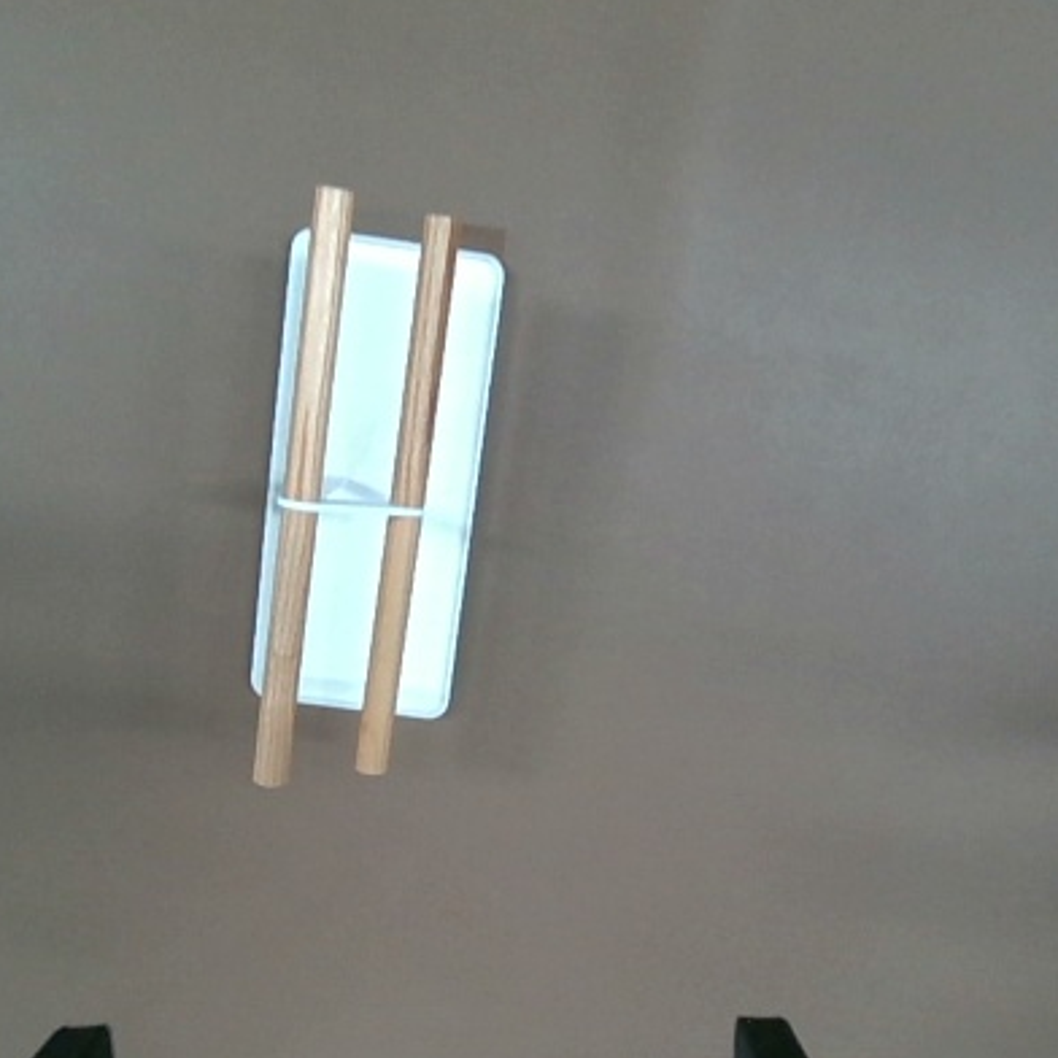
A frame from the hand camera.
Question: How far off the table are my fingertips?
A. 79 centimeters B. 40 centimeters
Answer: B

